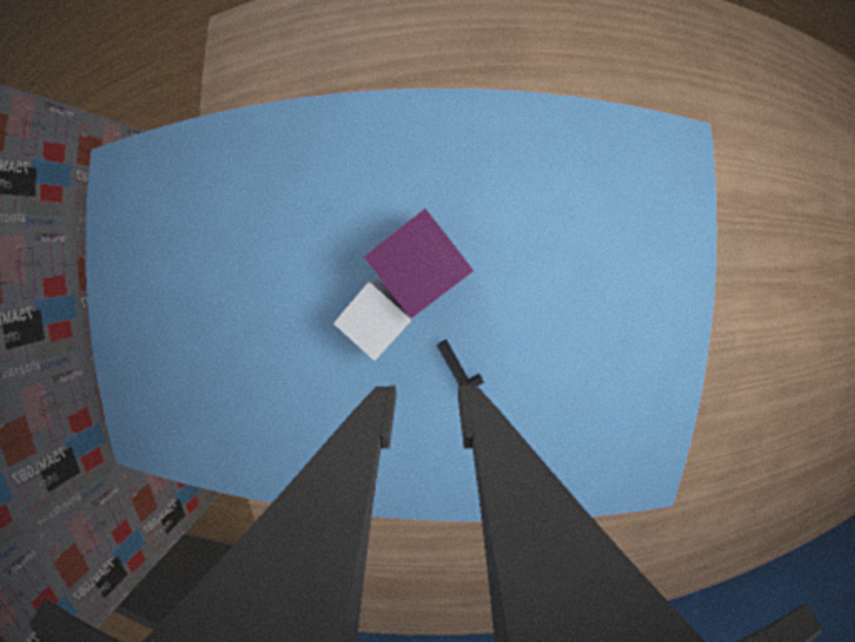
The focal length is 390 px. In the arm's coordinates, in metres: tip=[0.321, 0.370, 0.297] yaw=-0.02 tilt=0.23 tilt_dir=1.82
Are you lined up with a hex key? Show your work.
Hex key: at (456, 366)
Where the gripper would land: (443, 304)
Offset right in the image ≈ 0.012 m
Offset up in the image ≈ -0.049 m
Image right, in the arm's axes = (cos(yaw), sin(yaw)) = (cos(-0.02), sin(-0.02)) = (1.000, -0.020)
Image up, in the arm's axes = (-sin(yaw), cos(yaw)) = (0.020, 1.000)
Move = offset right · image right + offset up · image up = 0.012 · (1.000, -0.020) + (-0.049) · (0.020, 1.000) = (0.011, -0.049) m
New position = tip + move = (0.321, 0.370) + (0.011, -0.049) = (0.332, 0.321) m
Length of the move = √(0.011² + (-0.049)²) = 0.050 m
Lined up (within 0.02 m)? 0.050 ≥ 0.02, so no
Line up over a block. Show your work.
Block: at (373, 318)
Where the gripper would land: (443, 304)
Offset right in the image ≈ -0.049 m
Offset up in the image ≈ -0.006 m
Image right, in the arm's axes = (cos(yaw), sin(yaw)) = (cos(-0.02), sin(-0.02)) = (1.000, -0.020)
Image up, in the arm's axes = (-sin(yaw), cos(yaw)) = (0.020, 1.000)
Move = offset right · image right + offset up · image up = -0.049 · (1.000, -0.020) + (-0.006) · (0.020, 1.000) = (-0.049, -0.005) m
New position = tip + move = (0.321, 0.370) + (-0.049, -0.005) = (0.272, 0.365) m
Length of the move = √((-0.049)² + (-0.005)²) = 0.049 m
Already lined up (within 0.02 m)? 0.049 ≥ 0.02, so no
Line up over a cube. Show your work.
Cube: at (418, 263)
Where the gripper would land: (443, 304)
Offset right in the image ≈ -0.016 m
Offset up in the image ≈ 0.033 m
Image right, in the arm's axes = (cos(yaw), sin(yaw)) = (cos(-0.02), sin(-0.02)) = (1.000, -0.020)
Image up, in the arm's axes = (-sin(yaw), cos(yaw)) = (0.020, 1.000)
Move = offset right · image right + offset up · image up = -0.016 · (1.000, -0.020) + 0.033 · (0.020, 1.000) = (-0.015, 0.033) m
New position = tip + move = (0.321, 0.370) + (-0.015, 0.033) = (0.306, 0.403) m
Length of the move = √((-0.015)² + 0.033²) = 0.036 m
Already lined up (within 0.02 m)? 0.036 ≥ 0.02, so no
